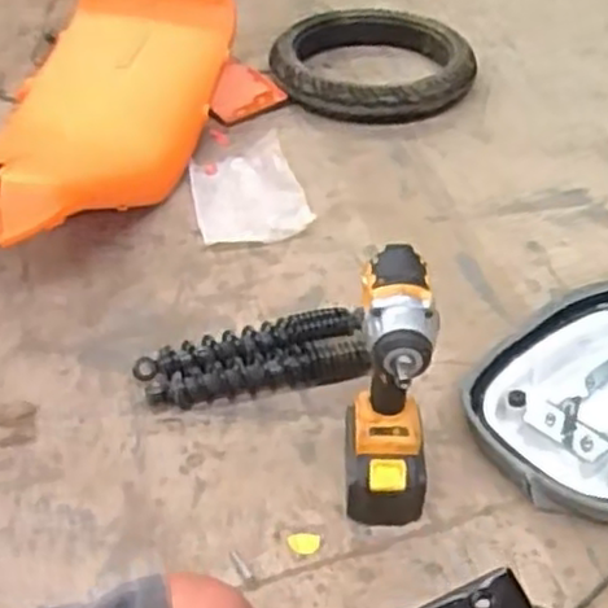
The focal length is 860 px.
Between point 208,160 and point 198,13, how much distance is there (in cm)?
25.0

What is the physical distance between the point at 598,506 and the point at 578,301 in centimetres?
32.3

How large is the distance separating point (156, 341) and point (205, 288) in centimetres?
13.1

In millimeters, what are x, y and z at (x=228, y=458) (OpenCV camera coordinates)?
(-82, 168, 929)

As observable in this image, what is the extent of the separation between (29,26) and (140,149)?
1.751 ft

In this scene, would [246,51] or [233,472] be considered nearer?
[233,472]

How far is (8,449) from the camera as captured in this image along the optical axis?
3.080 feet

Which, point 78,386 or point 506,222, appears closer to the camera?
point 78,386

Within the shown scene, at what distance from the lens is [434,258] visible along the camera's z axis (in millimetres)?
1235

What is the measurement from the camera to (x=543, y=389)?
1.00 metres

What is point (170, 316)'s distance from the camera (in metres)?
1.12

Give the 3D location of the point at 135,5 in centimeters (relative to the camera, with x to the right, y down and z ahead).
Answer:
(-27.4, -48.3, 147.8)

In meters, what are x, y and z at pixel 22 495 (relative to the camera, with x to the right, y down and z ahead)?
(-0.290, 0.198, 0.888)

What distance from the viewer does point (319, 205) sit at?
4.255ft

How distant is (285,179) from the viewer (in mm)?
1333

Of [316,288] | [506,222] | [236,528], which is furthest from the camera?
[506,222]

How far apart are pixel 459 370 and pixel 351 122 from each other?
2.051ft

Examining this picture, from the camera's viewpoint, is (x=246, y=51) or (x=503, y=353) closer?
(x=503, y=353)

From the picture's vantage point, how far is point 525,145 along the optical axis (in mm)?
1462

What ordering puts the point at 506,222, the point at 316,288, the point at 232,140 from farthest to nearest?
the point at 232,140, the point at 506,222, the point at 316,288

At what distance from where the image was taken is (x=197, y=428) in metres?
0.97

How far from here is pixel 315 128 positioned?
1511 mm

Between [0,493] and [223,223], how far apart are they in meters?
0.53
